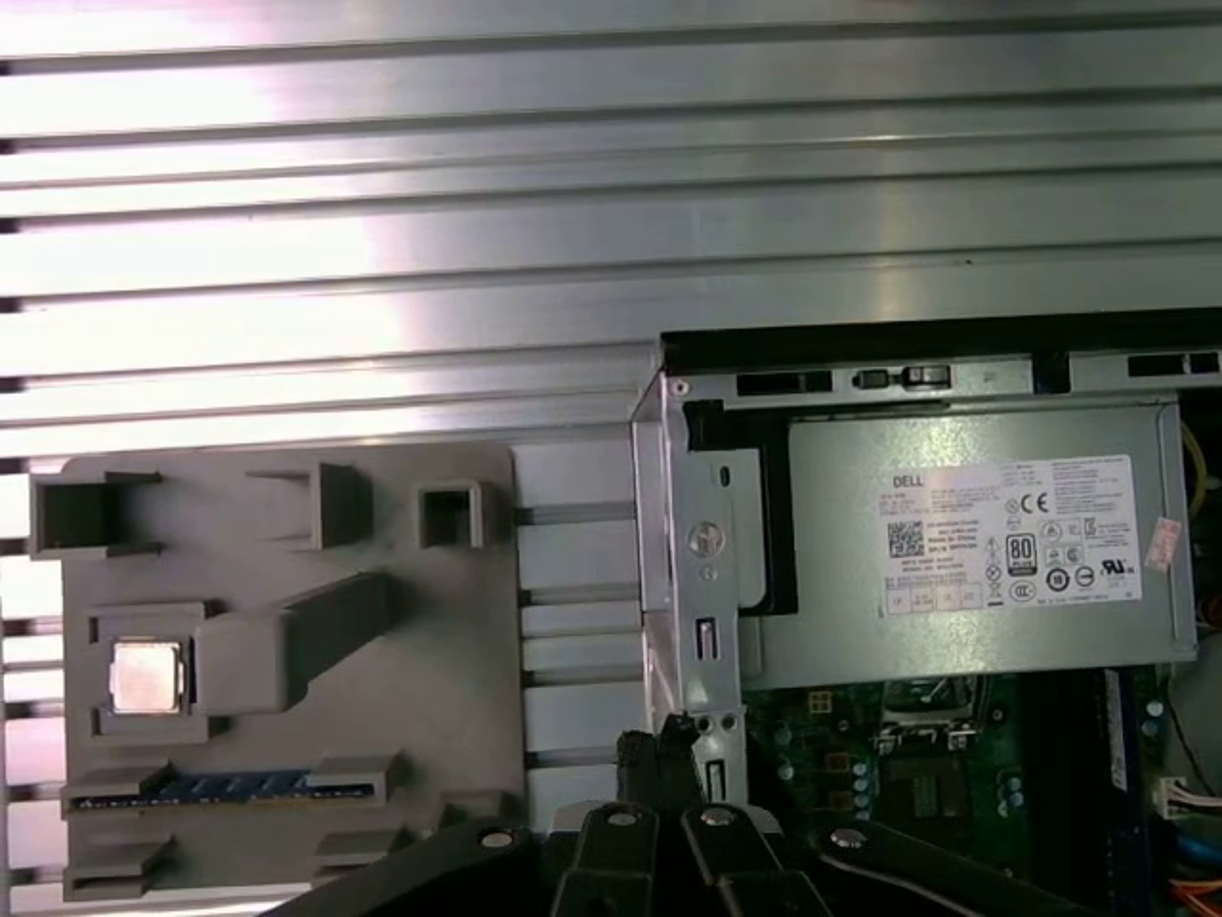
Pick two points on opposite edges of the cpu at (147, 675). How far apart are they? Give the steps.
Physical size ≈ 3.4 cm
Opposite edges: (147, 640), (147, 713)
Size in the image = 713 − 640 = 73 px
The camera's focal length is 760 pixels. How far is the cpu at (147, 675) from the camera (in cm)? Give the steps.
Depth = focal length × physical size ÷ size in the image = 760 × 3.4 ÷ 73 = 35.4 cm
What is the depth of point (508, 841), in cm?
10.2
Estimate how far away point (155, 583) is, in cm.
36.6
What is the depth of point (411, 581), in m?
0.368
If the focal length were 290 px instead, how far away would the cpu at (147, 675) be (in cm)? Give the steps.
Depth = focal length × physical size ÷ size in the image = 290 × 3.4 ÷ 73 = 13.5 cm
